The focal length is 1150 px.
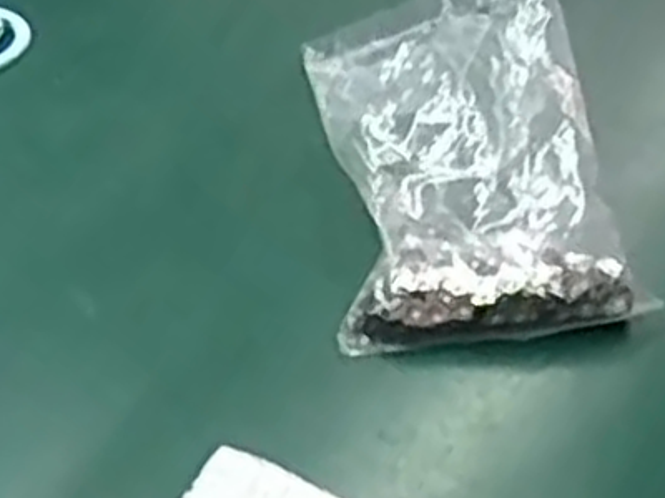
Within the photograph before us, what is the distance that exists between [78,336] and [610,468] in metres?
0.226

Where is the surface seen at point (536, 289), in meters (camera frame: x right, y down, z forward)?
(0.083, 0.017, 0.478)

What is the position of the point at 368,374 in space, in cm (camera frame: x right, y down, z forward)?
(1.5, 5.1, 47.1)

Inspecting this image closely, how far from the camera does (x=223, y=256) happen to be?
1.778ft

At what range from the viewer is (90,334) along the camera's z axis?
0.493 m

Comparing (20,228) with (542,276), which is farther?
(20,228)

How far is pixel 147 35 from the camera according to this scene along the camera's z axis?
0.742 meters

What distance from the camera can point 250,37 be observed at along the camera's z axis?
733 mm

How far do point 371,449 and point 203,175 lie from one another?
8.57 inches

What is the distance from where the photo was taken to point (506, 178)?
51.1cm

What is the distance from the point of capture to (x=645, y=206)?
74.65 inches

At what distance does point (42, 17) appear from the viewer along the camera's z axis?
2.528 feet

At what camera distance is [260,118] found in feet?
2.068

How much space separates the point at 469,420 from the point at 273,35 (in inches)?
14.47

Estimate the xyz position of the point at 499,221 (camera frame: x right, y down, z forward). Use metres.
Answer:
(0.072, -0.012, 0.501)

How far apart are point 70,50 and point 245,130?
17.5 cm

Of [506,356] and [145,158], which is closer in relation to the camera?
[506,356]

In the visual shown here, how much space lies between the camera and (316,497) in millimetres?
402

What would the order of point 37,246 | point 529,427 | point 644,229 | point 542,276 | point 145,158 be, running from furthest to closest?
point 644,229
point 145,158
point 37,246
point 542,276
point 529,427

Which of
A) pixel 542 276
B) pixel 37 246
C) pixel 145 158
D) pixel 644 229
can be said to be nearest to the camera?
pixel 542 276

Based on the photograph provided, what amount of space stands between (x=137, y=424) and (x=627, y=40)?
146.0cm

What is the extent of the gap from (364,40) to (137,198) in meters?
0.145

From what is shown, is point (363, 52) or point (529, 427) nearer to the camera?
point (529, 427)
